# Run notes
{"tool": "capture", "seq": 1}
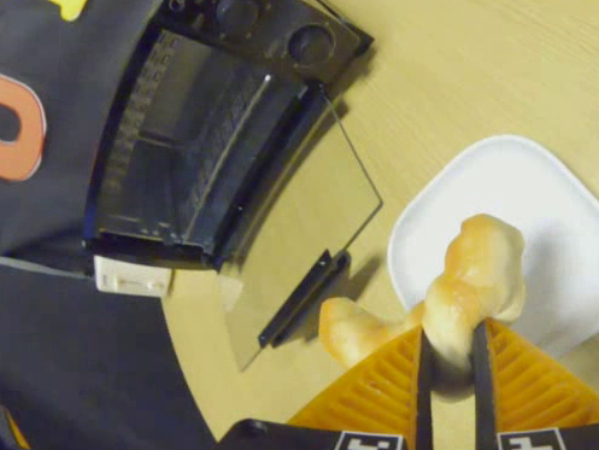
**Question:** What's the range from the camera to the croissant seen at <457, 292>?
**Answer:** Depth: 12.6 centimeters.

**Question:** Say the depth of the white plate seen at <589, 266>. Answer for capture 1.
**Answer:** Its depth is about 15.8 centimeters.

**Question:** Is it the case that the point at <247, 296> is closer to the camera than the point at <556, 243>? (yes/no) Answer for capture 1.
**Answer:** No.

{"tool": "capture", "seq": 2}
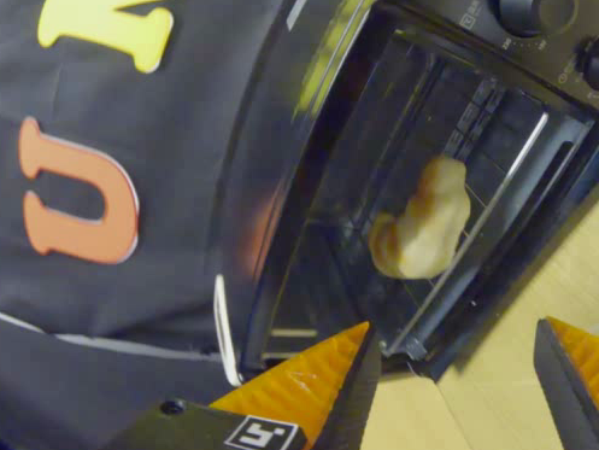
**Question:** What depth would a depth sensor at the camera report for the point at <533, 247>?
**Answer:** Depth: 23.1 centimeters.

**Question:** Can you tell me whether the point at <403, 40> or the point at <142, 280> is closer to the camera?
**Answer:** Should be the point at <403, 40>.

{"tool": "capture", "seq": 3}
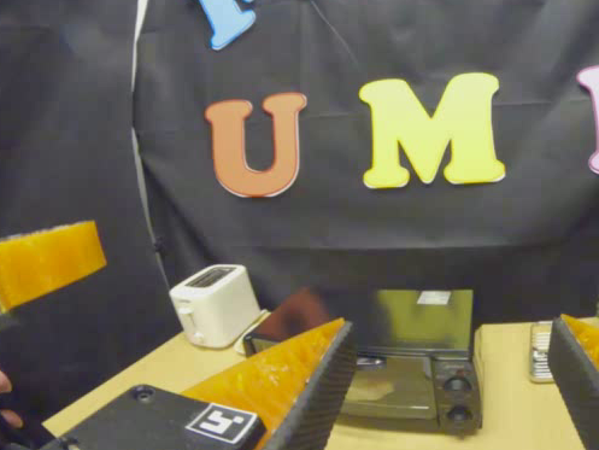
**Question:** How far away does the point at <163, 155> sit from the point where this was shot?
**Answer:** About 100.3 centimeters from the camera.

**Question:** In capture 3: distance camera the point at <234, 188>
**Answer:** The point at <234, 188> sits about 102.4 centimeters away.

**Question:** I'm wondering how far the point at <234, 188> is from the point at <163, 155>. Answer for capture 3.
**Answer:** Straight line: 22.9 centimeters.

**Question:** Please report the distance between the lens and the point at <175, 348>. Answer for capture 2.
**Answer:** It's roughly 84.5 centimeters from the lens.

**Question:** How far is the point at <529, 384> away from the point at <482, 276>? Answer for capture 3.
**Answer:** About 39.8 centimeters, straight-line.

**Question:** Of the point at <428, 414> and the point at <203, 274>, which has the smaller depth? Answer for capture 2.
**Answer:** It looks like the point at <428, 414> is nearer.

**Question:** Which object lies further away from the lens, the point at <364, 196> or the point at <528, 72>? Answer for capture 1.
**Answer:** It's the point at <364, 196>.

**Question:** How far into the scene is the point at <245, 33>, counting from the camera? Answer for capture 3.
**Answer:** Approximately 92.3 centimeters.

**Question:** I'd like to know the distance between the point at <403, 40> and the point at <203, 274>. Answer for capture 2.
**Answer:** Best guess: 71.5 centimeters.

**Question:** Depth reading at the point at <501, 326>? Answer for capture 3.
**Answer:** Roughly 77.1 centimeters.

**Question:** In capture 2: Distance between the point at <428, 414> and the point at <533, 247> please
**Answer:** 24.9 centimeters

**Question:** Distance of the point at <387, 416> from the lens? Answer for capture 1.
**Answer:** Roughly 8.7 centimeters from the viewpoint.

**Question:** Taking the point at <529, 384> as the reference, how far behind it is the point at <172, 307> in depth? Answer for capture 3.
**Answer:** Roughly 57.0 centimeters farther from the camera.

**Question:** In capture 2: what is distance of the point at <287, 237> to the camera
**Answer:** Depth: 19.3 centimeters.

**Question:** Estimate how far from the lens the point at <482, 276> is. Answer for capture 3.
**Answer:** Estimated at 89.3 centimeters.

